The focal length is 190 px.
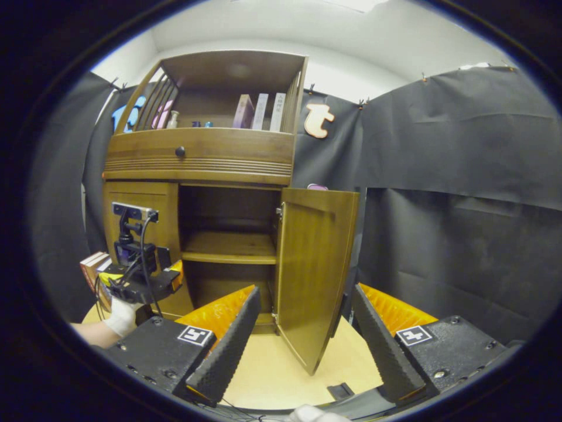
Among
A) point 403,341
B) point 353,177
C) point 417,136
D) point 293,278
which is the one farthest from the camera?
point 353,177

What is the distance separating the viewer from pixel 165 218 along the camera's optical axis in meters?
0.413

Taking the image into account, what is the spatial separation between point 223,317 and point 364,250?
1105mm

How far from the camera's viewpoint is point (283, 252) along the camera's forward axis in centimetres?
44.3

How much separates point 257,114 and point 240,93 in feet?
0.947

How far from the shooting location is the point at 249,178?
0.433 meters

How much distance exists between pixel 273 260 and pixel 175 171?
0.368 m

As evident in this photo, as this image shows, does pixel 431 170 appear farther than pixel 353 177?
No

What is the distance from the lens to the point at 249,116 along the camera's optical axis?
67.0 cm

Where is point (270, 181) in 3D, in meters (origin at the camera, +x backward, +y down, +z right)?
(-0.440, -0.080, -0.027)

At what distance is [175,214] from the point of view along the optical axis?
41.8 centimetres

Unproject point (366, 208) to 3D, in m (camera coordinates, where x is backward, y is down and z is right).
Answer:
(-1.063, -0.021, 0.522)

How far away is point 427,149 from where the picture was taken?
23.21 inches

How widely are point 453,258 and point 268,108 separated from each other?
1.031 m

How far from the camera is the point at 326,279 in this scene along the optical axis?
0.792 feet

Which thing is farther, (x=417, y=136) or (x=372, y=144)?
(x=372, y=144)

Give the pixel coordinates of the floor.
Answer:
[281,363]

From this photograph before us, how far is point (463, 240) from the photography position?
0.441 m

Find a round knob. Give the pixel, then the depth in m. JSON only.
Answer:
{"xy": [180, 152], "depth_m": 0.386}
